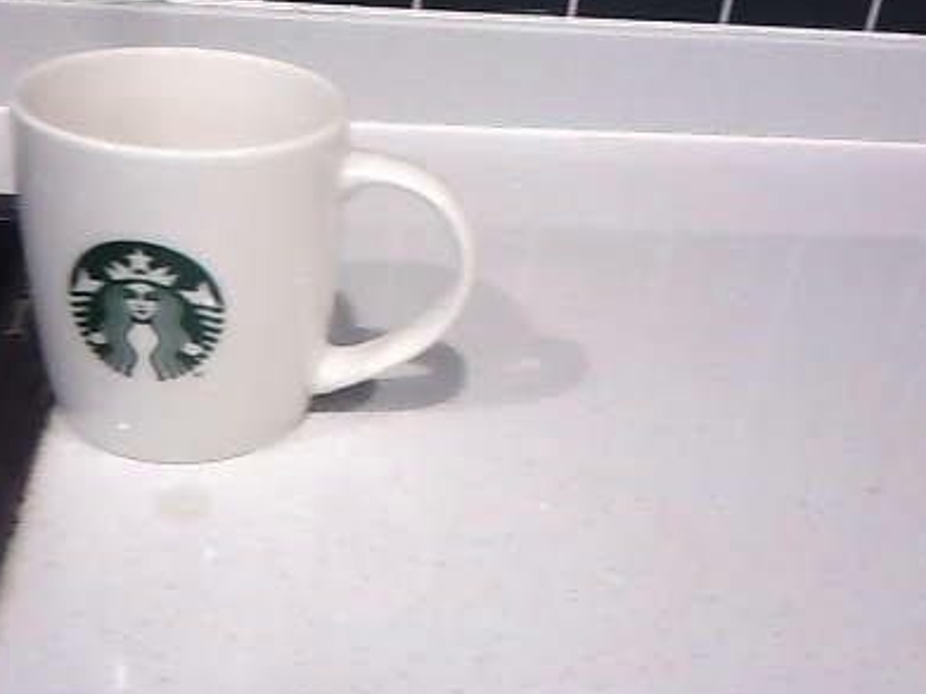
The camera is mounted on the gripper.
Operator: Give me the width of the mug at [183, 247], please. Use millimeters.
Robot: 113mm
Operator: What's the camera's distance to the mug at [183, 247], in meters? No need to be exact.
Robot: 0.26m
